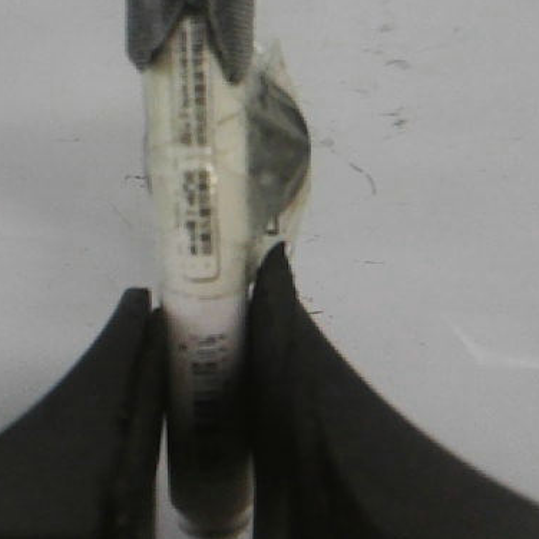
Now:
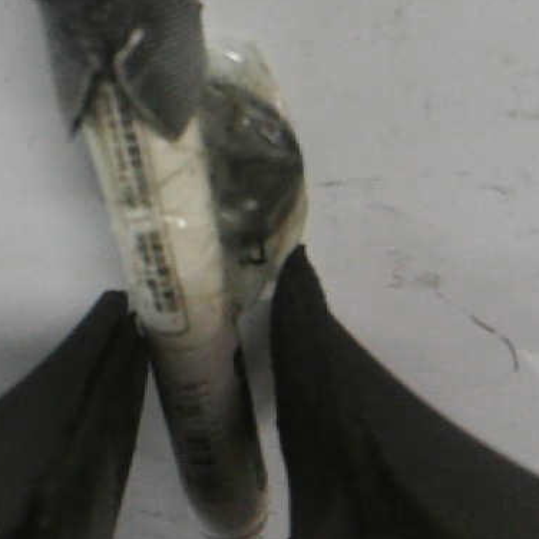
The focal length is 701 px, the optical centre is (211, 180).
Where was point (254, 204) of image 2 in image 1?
moved
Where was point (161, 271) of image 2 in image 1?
moved
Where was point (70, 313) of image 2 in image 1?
[124, 169]
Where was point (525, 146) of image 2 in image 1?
[375, 67]
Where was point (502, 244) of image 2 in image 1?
[365, 122]
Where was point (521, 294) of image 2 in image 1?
[375, 150]
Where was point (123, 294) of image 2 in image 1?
on the gripper
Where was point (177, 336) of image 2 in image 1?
moved
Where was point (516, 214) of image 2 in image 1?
[372, 105]
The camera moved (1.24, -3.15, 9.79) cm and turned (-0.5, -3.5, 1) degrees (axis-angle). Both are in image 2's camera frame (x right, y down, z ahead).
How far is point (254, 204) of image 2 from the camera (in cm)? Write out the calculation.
In image 1: it moved, so can't triangulate
Estimated depth ≈ 10.8 cm
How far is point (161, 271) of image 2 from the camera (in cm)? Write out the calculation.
In image 1: it moved, so can't triangulate
Estimated depth ≈ 10.0 cm
